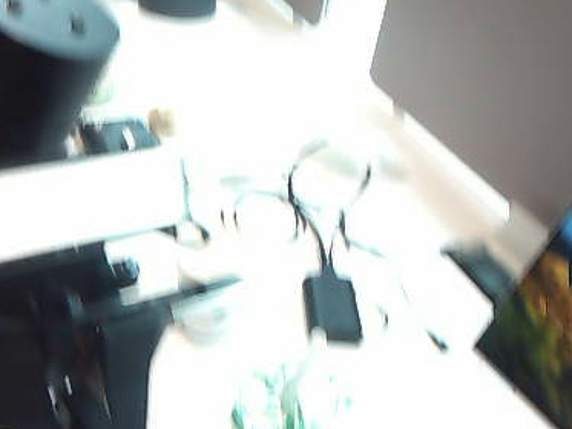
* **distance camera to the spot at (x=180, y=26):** 130.2 cm
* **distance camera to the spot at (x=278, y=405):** 49.6 cm
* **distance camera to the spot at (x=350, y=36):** 141.5 cm
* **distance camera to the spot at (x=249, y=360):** 65.2 cm
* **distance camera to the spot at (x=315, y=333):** 67.5 cm
